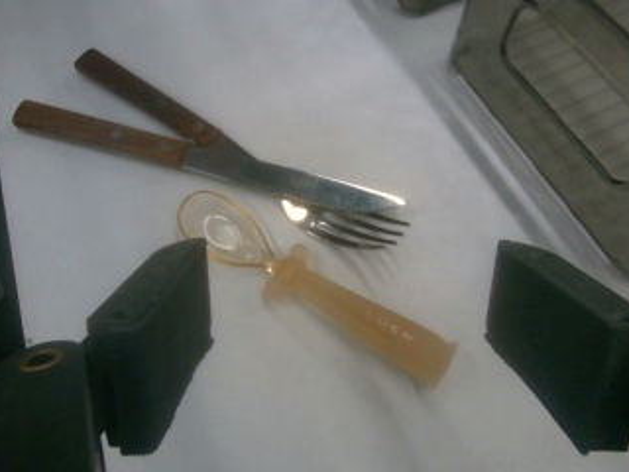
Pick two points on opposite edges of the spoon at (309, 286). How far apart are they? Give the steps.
Real size: about 13.8 cm
Edges: (181, 203), (443, 374)
Apparent size = sqrt((443 - 181)^2 + (374 - 203)^2) = 313 px
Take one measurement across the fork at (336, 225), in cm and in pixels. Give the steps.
Real size: about 5.2 cm
Edges: (289, 219), (399, 235)
Apparent size = sqrt((399 - 289)^2 + (235 - 219)^2) = 111 px
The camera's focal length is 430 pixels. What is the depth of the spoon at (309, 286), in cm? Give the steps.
Distance = focal length * real size / apparent size = 430 * 13.8 / 313 = 19.0 cm
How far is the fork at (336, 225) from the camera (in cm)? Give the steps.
Distance = focal length * real size / apparent size = 430 * 5.2 / 111 = 20.1 cm
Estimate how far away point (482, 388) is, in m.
0.169
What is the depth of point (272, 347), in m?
0.178
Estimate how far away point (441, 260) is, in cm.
19.1
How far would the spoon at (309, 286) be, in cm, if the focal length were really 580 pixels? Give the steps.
Distance = focal length * real size / apparent size = 580 * 13.8 / 313 = 25.6 cm
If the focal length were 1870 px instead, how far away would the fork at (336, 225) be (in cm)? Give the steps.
Distance = focal length * real size / apparent size = 1870 * 5.2 / 111 = 87.6 cm
